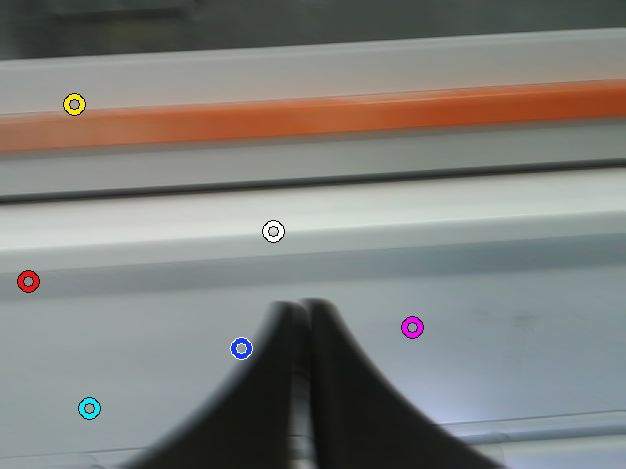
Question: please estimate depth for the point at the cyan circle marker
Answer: 16.4 inches.

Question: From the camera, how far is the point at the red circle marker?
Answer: 13.9 inches.

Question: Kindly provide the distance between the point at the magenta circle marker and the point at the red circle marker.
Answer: 11.4 inches.

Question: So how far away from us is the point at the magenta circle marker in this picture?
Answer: 15.1 inches.

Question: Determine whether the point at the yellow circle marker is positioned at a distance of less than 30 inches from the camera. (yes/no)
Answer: Yes.

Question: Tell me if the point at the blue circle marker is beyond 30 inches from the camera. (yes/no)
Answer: No.

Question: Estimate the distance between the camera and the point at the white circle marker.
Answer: 13.3 inches.

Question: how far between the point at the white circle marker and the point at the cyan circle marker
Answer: 9.4 inches.

